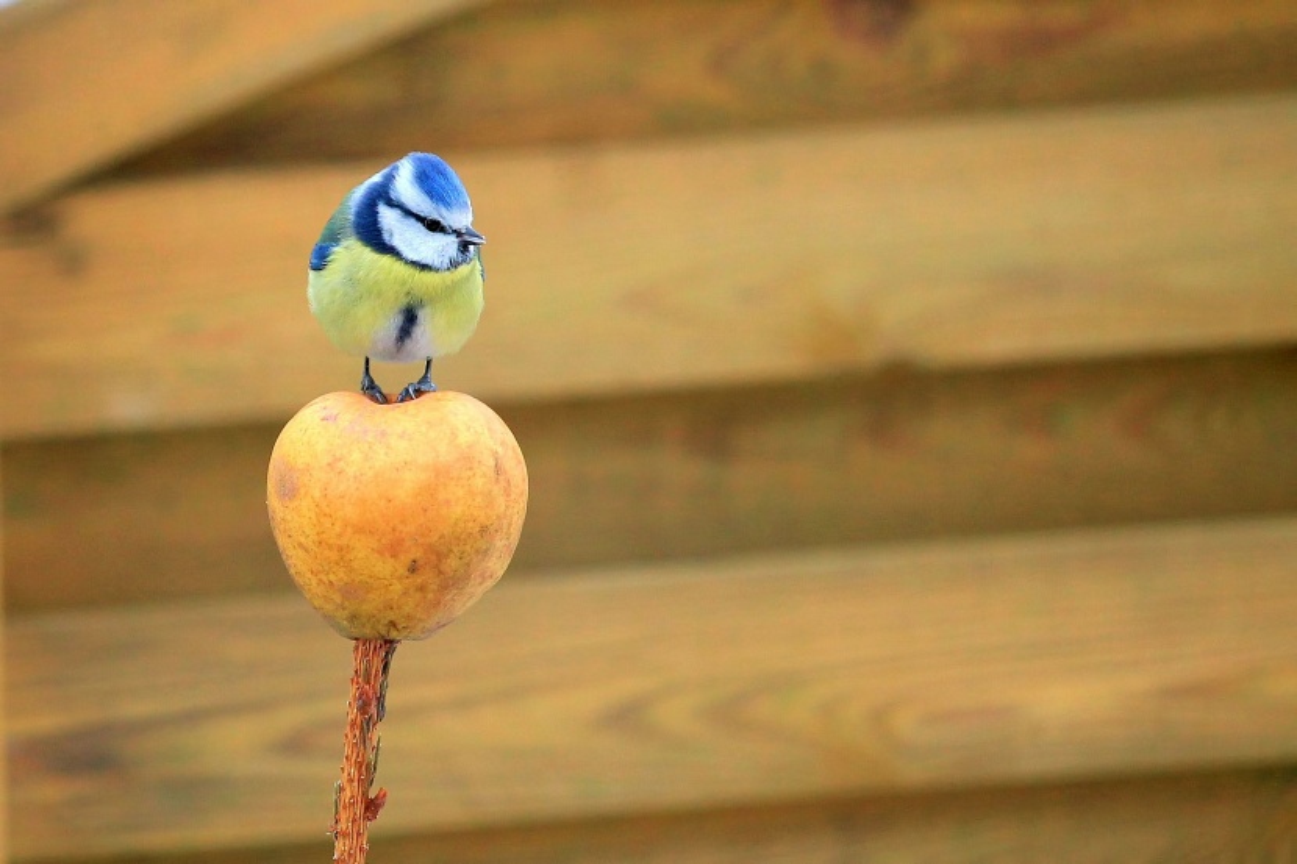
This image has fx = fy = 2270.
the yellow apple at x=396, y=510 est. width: 68 mm
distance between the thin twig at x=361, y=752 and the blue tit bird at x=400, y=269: 230 mm
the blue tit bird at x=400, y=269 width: 56 mm
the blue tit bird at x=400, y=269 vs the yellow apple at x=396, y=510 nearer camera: the yellow apple
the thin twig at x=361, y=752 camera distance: 568 mm
